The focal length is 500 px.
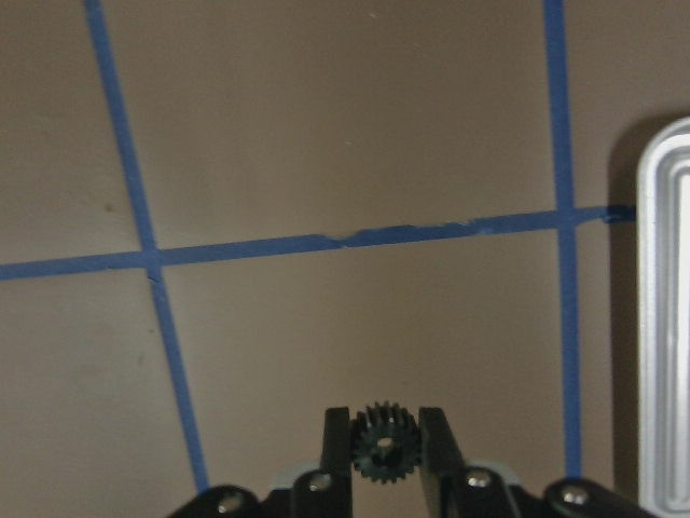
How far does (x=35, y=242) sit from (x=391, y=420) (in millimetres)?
263

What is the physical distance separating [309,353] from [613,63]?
0.230 metres

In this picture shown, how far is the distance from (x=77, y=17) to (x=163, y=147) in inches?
3.18

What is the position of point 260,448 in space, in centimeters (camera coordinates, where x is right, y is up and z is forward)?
(-5.7, -12.4, 32.8)

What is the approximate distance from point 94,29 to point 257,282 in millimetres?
164

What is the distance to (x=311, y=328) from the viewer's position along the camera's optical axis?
304 millimetres

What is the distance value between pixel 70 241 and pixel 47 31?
0.118 metres

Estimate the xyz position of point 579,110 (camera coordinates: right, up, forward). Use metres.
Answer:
(0.121, 0.077, 0.261)

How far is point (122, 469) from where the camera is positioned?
341 mm

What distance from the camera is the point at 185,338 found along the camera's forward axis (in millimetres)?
313

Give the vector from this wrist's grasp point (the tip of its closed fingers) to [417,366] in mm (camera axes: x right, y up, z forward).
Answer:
(31, -8, 145)

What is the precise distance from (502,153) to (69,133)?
244 mm

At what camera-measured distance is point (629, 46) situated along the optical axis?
25.2 cm

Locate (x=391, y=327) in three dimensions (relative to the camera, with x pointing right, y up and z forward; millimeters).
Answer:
(27, -41, 300)

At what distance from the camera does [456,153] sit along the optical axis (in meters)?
0.272

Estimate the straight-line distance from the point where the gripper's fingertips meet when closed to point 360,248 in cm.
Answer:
14.4

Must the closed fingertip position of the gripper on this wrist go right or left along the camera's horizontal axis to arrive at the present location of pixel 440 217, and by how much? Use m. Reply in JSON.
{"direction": "right", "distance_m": 0.040}

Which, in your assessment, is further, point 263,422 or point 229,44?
point 263,422

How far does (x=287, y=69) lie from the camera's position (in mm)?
268

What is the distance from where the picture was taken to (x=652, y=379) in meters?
0.288

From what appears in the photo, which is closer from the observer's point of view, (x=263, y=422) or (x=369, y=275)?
(x=369, y=275)

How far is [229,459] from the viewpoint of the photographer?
0.332 meters

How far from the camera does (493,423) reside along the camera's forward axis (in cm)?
31.0

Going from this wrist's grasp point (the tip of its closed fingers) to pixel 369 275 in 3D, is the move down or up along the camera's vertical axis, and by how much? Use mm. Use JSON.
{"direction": "up", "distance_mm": 48}

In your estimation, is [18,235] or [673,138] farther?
[18,235]

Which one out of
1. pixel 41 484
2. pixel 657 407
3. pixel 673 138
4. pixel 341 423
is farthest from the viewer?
pixel 41 484

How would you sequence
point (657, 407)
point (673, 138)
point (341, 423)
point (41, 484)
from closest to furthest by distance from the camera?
point (341, 423)
point (673, 138)
point (657, 407)
point (41, 484)
